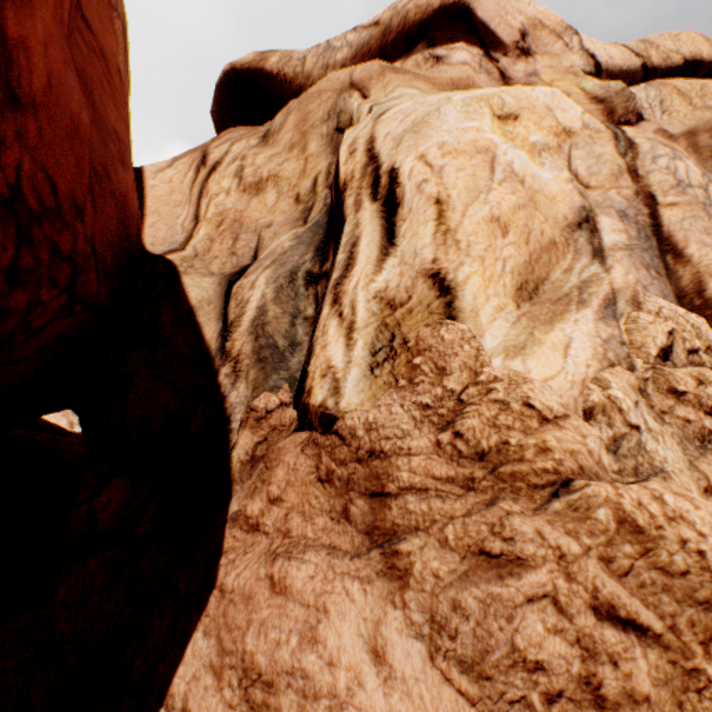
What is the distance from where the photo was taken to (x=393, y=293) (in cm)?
418

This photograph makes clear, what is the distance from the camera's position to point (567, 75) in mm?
10823

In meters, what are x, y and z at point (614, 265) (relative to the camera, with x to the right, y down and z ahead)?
(2.80, -0.99, 4.83)

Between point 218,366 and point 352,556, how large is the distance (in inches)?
122

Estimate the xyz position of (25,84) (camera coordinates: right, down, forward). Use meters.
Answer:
(-2.64, -2.17, 3.41)

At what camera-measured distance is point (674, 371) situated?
160 inches

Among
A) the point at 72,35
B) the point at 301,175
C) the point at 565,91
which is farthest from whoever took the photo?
the point at 565,91

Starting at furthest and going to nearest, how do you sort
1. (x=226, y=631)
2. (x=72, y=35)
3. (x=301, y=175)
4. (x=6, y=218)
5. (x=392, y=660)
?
(x=301, y=175), (x=72, y=35), (x=6, y=218), (x=226, y=631), (x=392, y=660)

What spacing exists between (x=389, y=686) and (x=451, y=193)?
4.04 m

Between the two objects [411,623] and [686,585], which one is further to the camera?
[411,623]

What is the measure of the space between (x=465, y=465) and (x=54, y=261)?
4.31 meters

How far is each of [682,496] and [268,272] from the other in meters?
4.92

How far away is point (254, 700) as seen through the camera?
2.80 meters

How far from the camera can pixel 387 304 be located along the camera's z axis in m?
4.13

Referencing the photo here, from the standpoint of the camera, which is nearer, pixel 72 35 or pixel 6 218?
pixel 6 218

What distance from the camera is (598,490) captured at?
2768 mm

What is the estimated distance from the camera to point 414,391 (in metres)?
3.90

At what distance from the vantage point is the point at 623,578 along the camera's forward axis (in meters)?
2.58

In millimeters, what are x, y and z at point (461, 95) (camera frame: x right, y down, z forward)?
(1443, -3583, 6019)

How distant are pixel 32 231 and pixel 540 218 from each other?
16.6ft

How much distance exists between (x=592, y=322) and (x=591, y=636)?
2835mm

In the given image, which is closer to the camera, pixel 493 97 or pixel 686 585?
pixel 686 585

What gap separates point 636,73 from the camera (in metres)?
12.4
